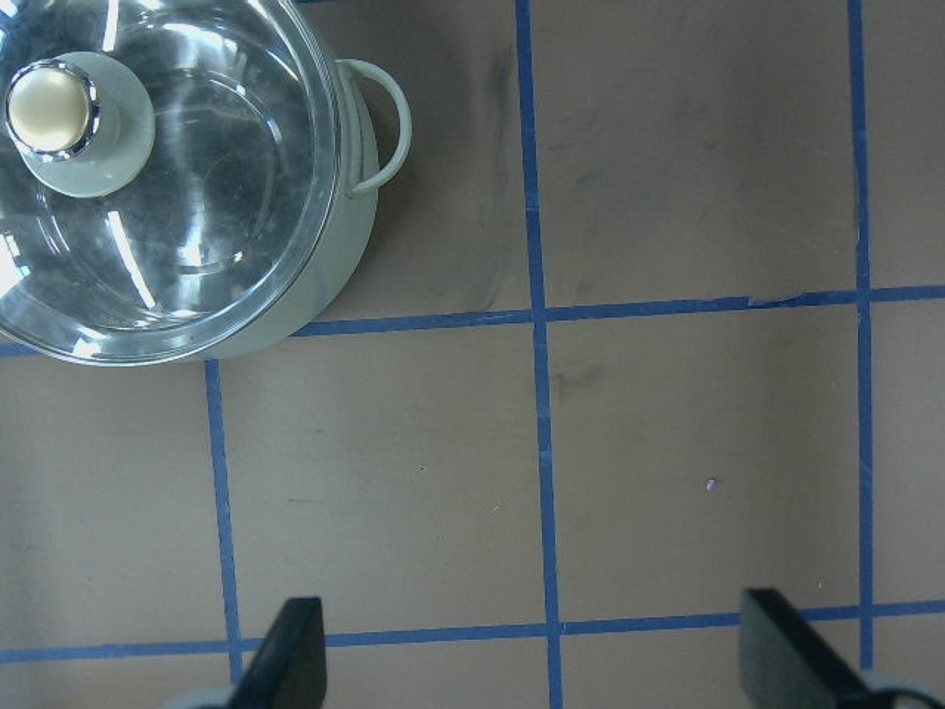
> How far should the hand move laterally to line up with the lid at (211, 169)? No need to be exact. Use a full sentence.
To be in line with the lid at (211, 169), the fingertips should slide 16 centimeters to the left.
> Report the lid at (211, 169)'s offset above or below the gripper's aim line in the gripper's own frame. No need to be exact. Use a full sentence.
The up/down move of the end effector in its own frame that lines it up with the lid at (211, 169) is 14 centimeters up.
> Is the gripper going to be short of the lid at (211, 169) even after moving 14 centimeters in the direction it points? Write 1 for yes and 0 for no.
1
